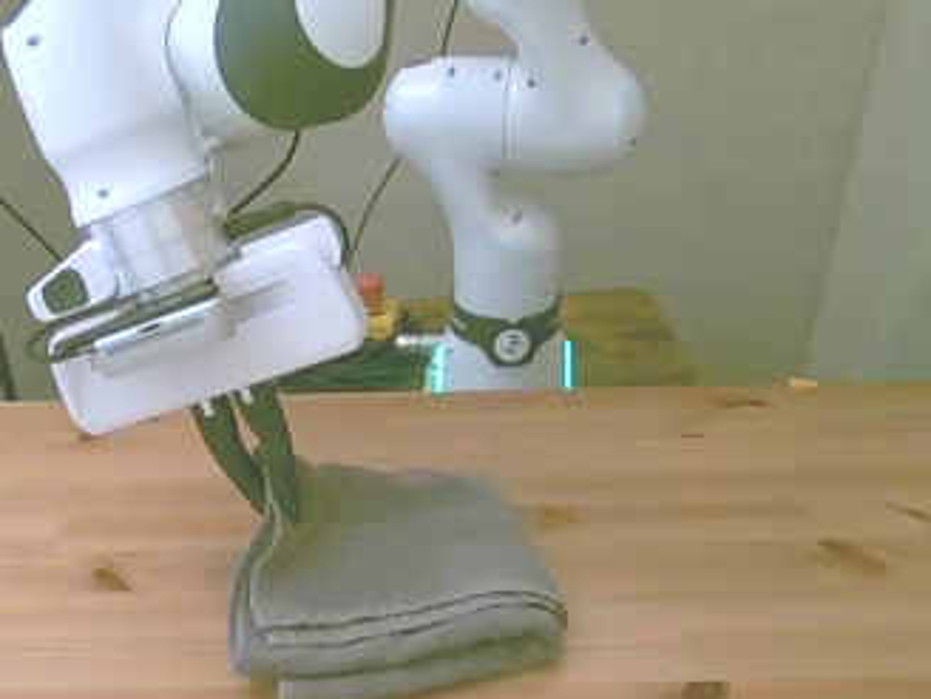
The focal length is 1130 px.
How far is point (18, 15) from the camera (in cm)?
61.0
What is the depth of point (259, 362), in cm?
68.5
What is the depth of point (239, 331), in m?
0.680
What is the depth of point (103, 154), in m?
0.627
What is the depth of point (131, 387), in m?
0.708
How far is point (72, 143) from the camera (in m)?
0.625
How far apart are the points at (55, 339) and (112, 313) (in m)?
0.044
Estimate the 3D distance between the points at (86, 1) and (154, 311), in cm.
17.2
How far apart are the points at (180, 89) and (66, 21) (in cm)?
7.9
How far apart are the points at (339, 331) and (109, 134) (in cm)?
16.9
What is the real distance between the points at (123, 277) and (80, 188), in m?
0.054
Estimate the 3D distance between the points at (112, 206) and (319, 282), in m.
0.125
